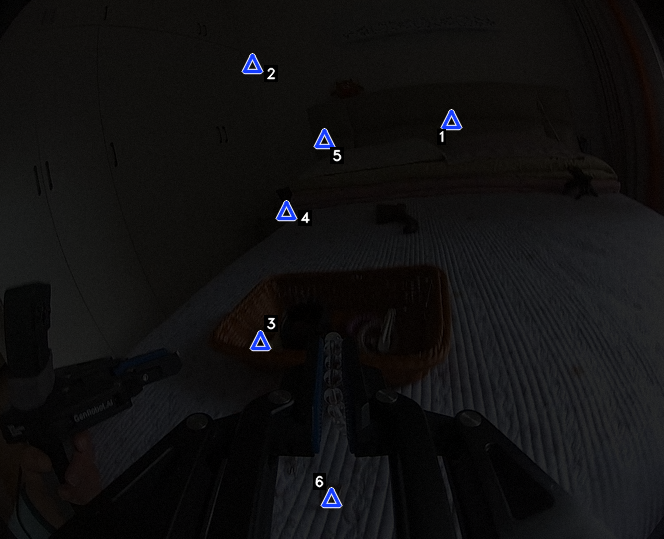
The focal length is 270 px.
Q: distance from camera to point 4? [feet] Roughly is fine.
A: 6 ft.
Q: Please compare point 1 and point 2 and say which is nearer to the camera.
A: That would be point 1.
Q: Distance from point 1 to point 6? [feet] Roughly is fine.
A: Around 6 ft.
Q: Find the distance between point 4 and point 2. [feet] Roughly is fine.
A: It's about 4 ft.
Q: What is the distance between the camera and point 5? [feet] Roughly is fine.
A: Roughly 6 ft from the viewpoint.
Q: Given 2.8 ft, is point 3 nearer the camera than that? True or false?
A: true
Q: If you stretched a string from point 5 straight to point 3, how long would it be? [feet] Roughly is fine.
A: Roughly 5 ft in a straight line.
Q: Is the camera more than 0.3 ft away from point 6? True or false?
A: true
